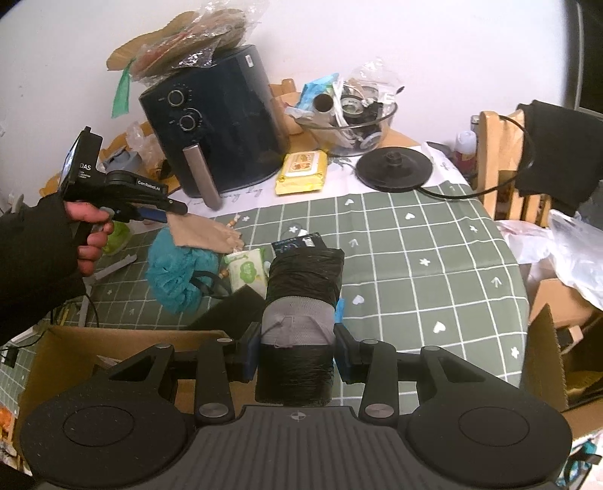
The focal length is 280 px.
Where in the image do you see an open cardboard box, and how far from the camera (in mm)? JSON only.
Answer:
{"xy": [124, 336], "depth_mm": 195}

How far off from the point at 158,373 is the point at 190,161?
18.73 inches

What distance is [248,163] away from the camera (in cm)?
54.5

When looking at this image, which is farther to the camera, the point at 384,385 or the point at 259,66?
the point at 259,66

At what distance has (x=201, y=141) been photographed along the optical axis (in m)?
0.480

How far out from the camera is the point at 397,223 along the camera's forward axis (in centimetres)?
42.1

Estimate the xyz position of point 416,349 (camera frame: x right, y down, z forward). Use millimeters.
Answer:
(135, 99, 292)

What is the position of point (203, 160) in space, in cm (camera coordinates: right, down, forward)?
(-16.9, -18.5, 47.1)

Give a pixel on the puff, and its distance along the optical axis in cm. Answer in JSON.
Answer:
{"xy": [177, 271], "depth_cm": 36.6}

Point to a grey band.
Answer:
(298,320)

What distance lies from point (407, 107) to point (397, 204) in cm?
47.8

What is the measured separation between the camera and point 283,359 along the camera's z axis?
11.2cm

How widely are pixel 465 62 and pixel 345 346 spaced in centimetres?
88.4

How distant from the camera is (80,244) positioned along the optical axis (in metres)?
0.254

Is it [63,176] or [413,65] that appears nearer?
[63,176]

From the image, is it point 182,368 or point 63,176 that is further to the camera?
point 63,176

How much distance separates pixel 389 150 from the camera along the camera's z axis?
1.748 feet

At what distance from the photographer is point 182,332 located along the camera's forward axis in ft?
0.601

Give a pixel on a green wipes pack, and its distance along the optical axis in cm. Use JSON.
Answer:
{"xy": [247, 270], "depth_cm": 40.5}

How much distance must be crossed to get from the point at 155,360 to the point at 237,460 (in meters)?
0.048

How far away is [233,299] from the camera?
0.327 metres
